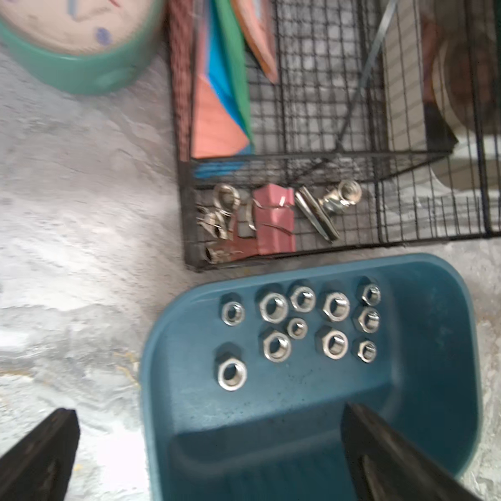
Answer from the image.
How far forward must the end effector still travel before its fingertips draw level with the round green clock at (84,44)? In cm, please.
16.0 cm
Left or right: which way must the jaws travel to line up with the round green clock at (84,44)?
Left
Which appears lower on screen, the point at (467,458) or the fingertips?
The point at (467,458)
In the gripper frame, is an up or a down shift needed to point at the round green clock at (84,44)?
Up
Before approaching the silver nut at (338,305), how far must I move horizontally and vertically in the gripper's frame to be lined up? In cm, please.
11.4 cm right / 6.0 cm down
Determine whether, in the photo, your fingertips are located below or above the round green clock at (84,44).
Below
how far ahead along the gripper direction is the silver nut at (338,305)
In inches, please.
5.5 in
